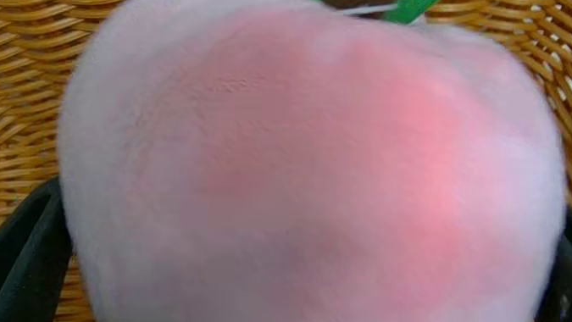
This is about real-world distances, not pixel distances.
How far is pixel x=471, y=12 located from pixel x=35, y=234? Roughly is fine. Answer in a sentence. The 3D distance between pixel x=471, y=12 and pixel x=35, y=234 comes to 7 inches.
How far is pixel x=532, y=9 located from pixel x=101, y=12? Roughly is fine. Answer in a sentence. The 3D distance between pixel x=532, y=9 and pixel x=101, y=12 comes to 6 inches.
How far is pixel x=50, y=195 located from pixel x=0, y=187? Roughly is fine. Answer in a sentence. The 3D distance between pixel x=50, y=195 and pixel x=0, y=187 comes to 5 inches.
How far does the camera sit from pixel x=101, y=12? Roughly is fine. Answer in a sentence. Measured from the camera, pixel x=101, y=12 is 8 inches away.
